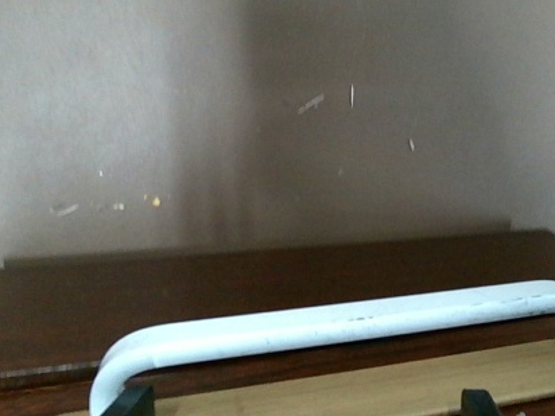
1. Checking: how far is the white bar handle at (352, 327) from the pale wood strip at (363, 400)? Round it.
0.03 meters.
2. Checking: how far is the spot at (527, 14) from the spot at (427, 38)? Round it.
0.06 meters.
3. Checking: how far is the spot at (496, 338) from the spot at (107, 16)? Round it.
0.23 meters.
4. Checking: how far is the spot at (278, 343) from the spot at (313, 164)? Round it.
0.16 meters.
